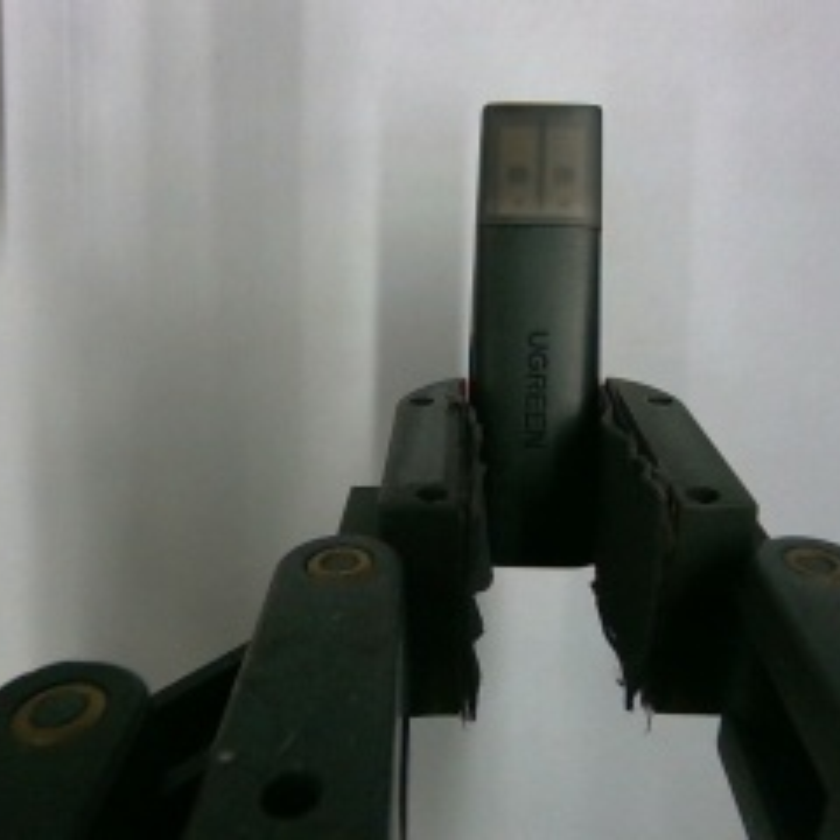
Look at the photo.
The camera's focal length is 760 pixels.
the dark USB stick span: 53 millimetres
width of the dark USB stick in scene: 14 millimetres
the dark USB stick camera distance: 86 millimetres
